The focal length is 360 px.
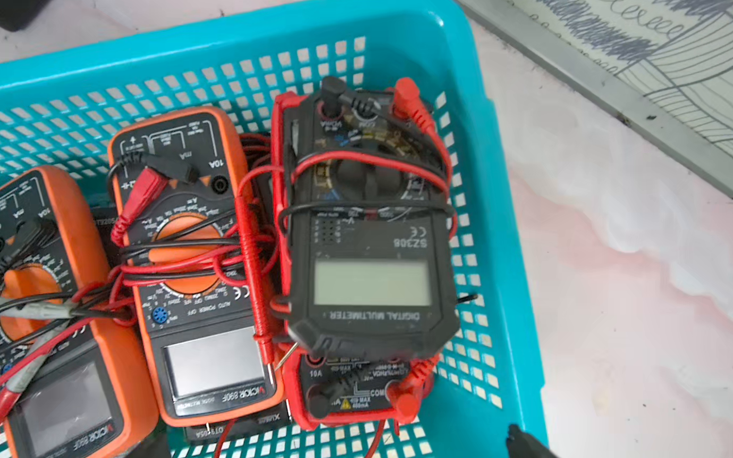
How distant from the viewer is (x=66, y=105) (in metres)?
0.18

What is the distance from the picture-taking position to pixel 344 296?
13.5cm

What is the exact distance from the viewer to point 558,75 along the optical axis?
0.33m

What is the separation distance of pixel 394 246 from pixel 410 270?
0.036ft

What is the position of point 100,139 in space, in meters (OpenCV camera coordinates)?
(-0.172, -0.054, 0.217)

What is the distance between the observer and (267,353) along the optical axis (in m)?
0.19

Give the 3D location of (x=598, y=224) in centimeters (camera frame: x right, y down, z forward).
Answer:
(18.4, -0.2, 30.7)

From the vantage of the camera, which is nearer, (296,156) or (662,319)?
(296,156)

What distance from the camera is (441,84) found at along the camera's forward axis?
20.7 cm

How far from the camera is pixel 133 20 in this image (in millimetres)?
277

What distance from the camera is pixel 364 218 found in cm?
15.0

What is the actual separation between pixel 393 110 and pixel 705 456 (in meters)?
0.37

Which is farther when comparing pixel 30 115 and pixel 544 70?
pixel 544 70

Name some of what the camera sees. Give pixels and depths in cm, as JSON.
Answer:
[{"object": "red meter", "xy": [351, 399], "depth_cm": 17.8}, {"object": "flat dark meter", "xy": [235, 430], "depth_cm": 23.6}, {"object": "black-faced meter", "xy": [369, 250], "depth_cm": 14.4}]

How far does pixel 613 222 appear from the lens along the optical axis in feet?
1.01

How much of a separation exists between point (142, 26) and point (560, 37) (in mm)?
345

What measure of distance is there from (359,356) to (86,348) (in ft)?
0.53

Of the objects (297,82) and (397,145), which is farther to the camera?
(297,82)
